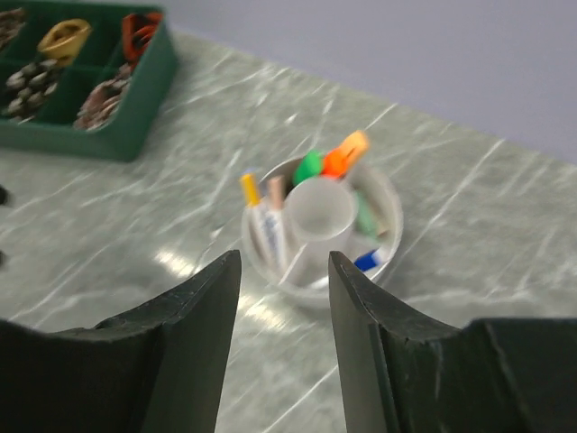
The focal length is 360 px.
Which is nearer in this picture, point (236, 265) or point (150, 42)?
point (236, 265)

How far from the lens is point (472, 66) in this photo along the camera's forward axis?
410 millimetres

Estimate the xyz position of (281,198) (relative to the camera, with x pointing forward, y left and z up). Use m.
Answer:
(0.344, 0.013, 0.016)

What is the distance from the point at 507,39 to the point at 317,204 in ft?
0.88

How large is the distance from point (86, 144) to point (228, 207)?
20.6 centimetres

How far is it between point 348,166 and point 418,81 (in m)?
0.21

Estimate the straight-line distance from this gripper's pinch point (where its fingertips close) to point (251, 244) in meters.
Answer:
0.20

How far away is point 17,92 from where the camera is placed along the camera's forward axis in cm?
48.9

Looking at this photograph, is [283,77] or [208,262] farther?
[283,77]

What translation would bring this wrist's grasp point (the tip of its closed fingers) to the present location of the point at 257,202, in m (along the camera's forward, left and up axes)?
(0.195, 0.031, 0.030)

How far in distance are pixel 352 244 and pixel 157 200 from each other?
10.95 inches

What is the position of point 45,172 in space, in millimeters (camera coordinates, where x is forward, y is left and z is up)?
(509, 362, 61)

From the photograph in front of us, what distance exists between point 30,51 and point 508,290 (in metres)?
0.76

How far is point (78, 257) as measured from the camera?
17.63 inches

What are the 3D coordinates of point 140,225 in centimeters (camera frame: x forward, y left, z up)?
(46.0, 20.2, -1.5)

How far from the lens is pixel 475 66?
16.09 inches

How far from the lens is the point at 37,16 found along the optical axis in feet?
1.85

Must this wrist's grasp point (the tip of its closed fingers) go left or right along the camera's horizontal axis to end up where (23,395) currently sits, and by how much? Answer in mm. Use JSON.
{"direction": "left", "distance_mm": 24}

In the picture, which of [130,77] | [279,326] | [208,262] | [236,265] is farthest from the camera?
[130,77]

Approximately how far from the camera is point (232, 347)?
38.7 centimetres

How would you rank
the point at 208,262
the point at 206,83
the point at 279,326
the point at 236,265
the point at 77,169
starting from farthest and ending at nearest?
the point at 206,83, the point at 77,169, the point at 208,262, the point at 279,326, the point at 236,265

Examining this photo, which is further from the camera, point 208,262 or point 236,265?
point 208,262

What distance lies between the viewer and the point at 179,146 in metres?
0.51

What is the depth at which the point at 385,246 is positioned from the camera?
1.110 feet

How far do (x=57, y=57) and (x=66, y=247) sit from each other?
28.5 cm

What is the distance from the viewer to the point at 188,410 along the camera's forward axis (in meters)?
0.08

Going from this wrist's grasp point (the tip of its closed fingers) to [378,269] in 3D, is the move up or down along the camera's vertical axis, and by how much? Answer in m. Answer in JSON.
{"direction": "down", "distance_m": 0.031}
